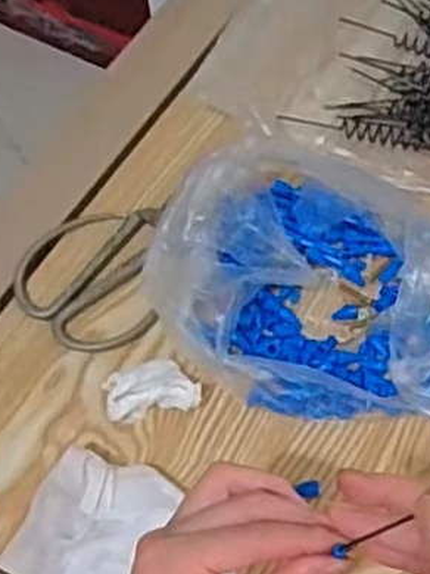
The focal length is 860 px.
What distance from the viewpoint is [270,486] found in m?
0.379

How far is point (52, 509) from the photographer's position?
1.592 ft

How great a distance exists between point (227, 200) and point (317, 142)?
0.416 ft

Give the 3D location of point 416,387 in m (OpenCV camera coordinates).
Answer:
(0.113, 0.057, 0.475)

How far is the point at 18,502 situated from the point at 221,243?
190mm

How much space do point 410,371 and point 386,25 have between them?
31.4cm

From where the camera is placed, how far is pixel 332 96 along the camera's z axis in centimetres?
64.0

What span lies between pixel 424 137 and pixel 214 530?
0.365 meters

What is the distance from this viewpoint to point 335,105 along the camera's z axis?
63.6 cm

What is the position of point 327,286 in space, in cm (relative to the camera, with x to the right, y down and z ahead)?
(7.3, 0.0, 55.8)

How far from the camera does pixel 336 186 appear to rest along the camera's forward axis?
1.681 feet

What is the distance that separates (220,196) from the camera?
51.7 centimetres

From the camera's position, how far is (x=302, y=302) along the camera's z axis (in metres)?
0.553

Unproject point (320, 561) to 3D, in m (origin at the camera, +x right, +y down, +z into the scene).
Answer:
(0.043, 0.114, 0.344)

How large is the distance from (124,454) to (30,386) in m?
0.076

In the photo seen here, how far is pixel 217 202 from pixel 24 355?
15.2 cm

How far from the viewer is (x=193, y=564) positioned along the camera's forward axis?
33.9 cm

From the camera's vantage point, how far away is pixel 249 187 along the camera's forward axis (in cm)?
52.0
